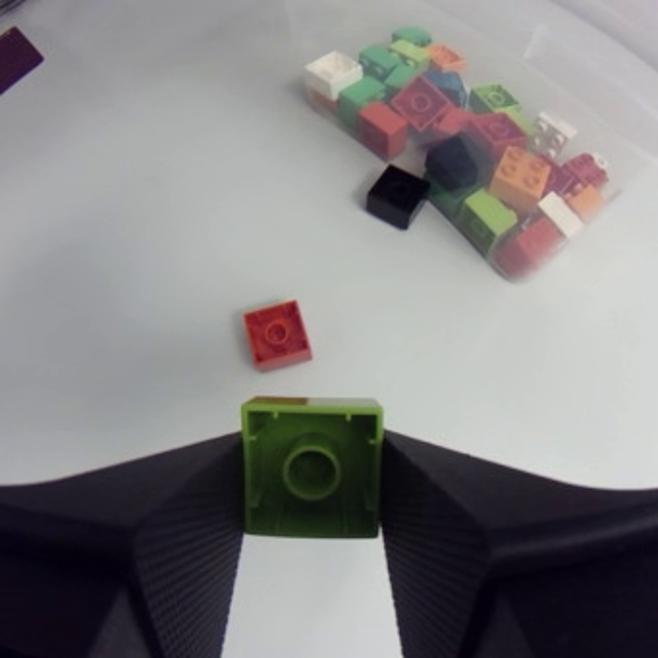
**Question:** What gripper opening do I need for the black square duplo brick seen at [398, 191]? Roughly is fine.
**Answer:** 3 centimetres

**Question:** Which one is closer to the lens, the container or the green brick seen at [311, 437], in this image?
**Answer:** The green brick

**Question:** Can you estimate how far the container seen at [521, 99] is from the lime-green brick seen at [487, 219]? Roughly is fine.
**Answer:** 10 centimetres

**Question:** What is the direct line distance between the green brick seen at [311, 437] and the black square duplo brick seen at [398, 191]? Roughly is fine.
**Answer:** 22 centimetres

